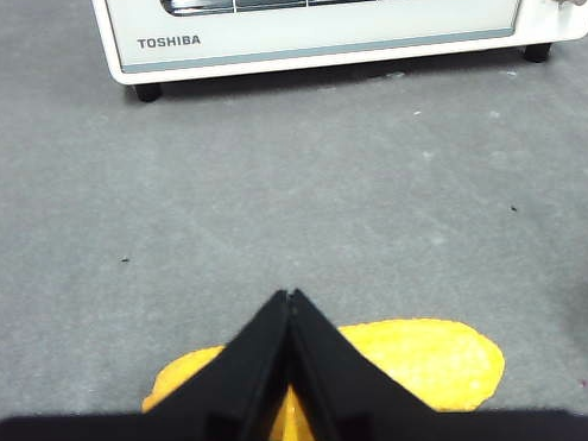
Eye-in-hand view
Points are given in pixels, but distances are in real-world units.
How far does point (415, 183) sit from point (542, 328)?
~116 mm
Along the viewing direction, how far away is point (542, 328)?
~254 mm
how far away is point (415, 183) from the camera in this shot
~334 mm
What's the z-distance of point (82, 283) from the camera?
~277 mm
What distance separates point (152, 399) from the camera?
~190 mm
Point (88, 306) from point (82, 283), distance?
~16 mm
